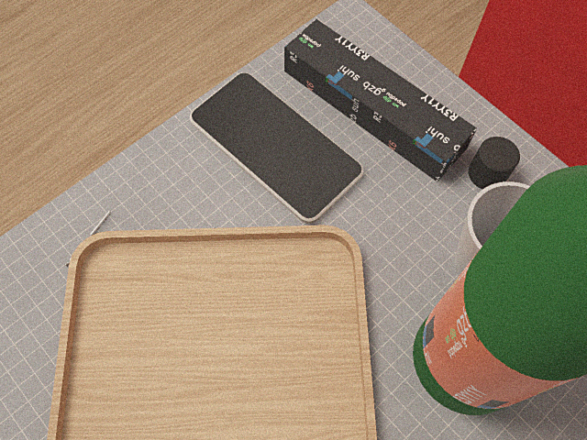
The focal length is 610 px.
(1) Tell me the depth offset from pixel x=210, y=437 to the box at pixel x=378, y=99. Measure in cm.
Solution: 8.5 cm.
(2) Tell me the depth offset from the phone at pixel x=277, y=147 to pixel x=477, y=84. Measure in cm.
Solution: 58.5 cm.
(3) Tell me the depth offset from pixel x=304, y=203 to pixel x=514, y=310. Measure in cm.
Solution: -24.8 cm.
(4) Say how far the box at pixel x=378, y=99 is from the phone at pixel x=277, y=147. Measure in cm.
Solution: 9.9 cm.
